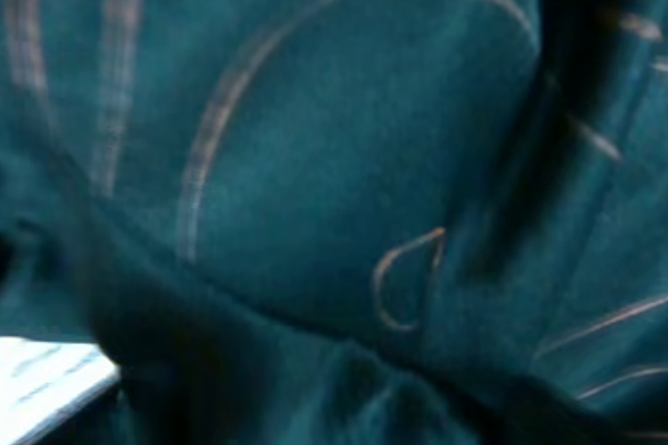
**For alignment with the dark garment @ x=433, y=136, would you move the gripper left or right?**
right

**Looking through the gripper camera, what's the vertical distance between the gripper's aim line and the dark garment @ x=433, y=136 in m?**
0.029 m up

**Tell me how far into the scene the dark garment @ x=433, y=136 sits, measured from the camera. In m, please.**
~0.126 m

